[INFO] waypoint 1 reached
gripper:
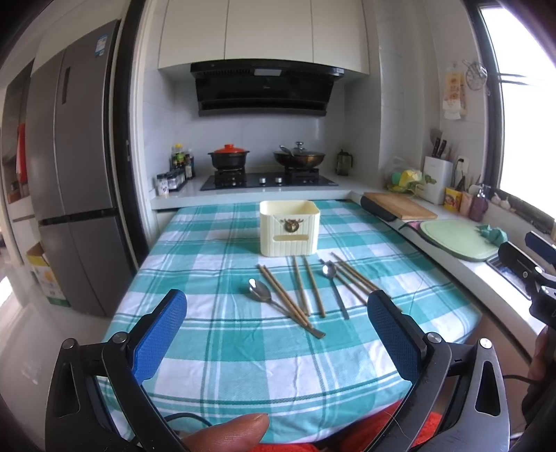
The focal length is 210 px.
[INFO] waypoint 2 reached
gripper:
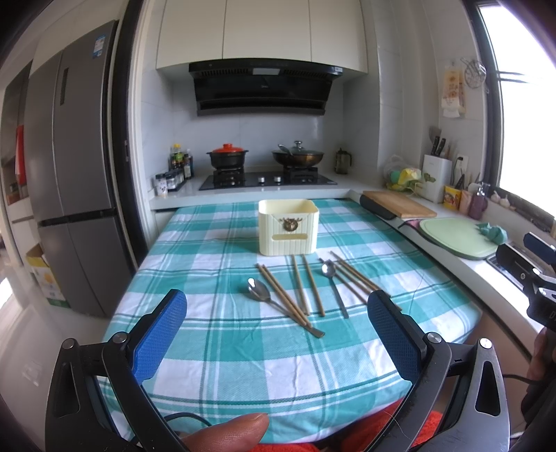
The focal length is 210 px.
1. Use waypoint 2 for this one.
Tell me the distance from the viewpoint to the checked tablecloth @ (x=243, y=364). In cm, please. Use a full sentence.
From where the picture was taken, the checked tablecloth @ (x=243, y=364) is about 28.9 cm away.
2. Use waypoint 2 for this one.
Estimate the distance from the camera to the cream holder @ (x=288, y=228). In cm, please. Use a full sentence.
From the lens, the cream holder @ (x=288, y=228) is about 56.1 cm away.
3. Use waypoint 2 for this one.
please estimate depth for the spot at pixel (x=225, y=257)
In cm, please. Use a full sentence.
The spot at pixel (x=225, y=257) sits 58.7 cm from the camera.
